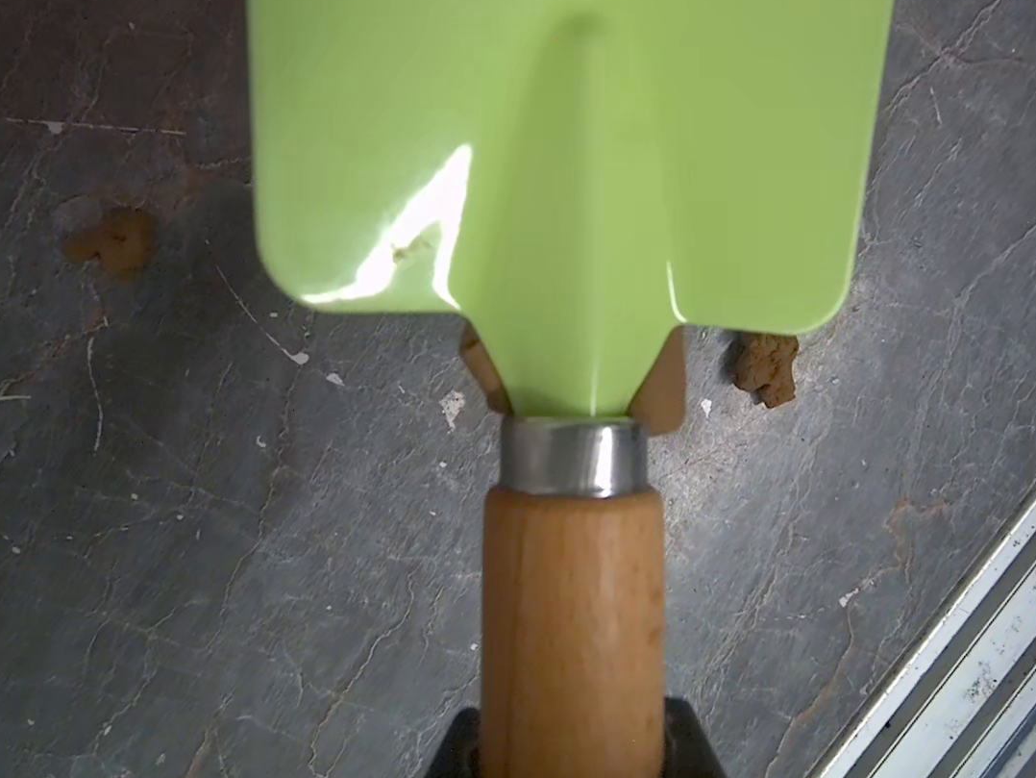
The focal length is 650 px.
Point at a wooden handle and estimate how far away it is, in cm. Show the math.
Position in the image: (570, 751)
Edges: (482, 736), (663, 737)
Apparent size = √((663 - 482)² + (737 - 736)²) = 181 px
Actual size ≈ 2.0 cm
Depth = focal length · actual size / apparent size = 650 · 2.0 / 181 = 7.2 cm
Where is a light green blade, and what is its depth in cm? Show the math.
Position in the image: (570, 34)
Edges: (254, 123), (873, 123)
Apparent size = 873 - 254 = 619 px
Actual size ≈ 6.9 cm
Depth = focal length · actual size / apparent size = 650 · 6.9 / 619 = 7.2 cm
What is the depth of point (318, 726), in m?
0.217
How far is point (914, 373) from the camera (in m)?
0.245
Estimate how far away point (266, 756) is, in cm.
21.5
